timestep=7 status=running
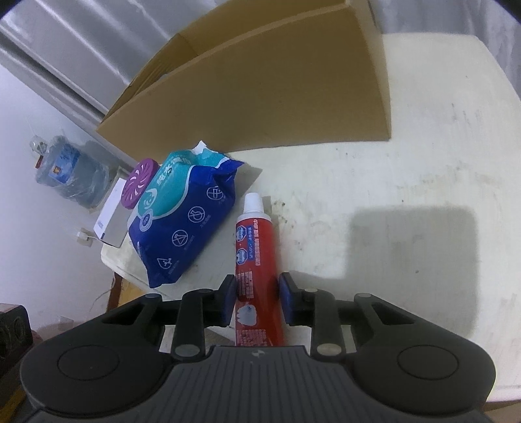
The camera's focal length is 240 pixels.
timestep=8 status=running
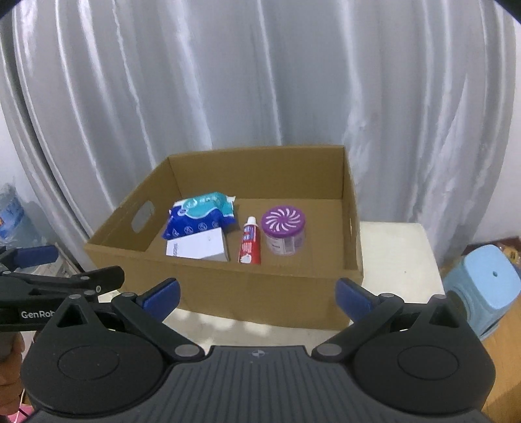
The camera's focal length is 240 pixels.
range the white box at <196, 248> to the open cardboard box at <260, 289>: 148 mm
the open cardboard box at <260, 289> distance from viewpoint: 235 mm
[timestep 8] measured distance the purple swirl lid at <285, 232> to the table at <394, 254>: 172 mm
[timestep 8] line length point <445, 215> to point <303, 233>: 485 mm
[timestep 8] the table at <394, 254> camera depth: 332 mm
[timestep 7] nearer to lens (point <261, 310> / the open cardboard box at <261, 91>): point <261, 310>
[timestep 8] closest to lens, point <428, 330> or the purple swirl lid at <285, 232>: point <428, 330>
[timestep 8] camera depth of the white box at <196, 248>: 346 mm
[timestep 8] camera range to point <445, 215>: 538 mm
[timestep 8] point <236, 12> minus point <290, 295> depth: 97 mm
